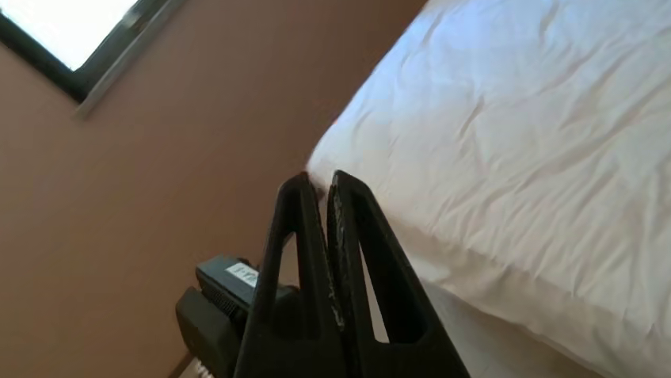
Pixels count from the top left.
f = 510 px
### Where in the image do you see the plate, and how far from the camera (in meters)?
I don't see the plate anywhere in the frame.

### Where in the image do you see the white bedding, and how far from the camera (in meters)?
572,143, 0.9 m

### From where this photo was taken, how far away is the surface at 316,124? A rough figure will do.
About 2.3 m

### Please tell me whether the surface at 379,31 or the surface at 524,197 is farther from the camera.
The surface at 379,31

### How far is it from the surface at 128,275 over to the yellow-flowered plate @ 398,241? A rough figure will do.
I can't spot any yellow-flowered plate.

